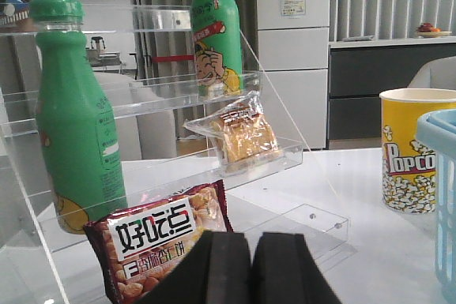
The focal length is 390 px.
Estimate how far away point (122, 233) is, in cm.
33.7
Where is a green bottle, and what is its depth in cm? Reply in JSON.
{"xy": [74, 118], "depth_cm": 33.3}
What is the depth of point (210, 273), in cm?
9.1
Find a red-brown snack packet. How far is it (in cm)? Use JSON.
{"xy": [139, 242], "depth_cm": 34.5}
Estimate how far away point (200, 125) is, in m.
0.506
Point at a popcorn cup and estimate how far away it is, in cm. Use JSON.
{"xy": [408, 161], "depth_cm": 57.1}
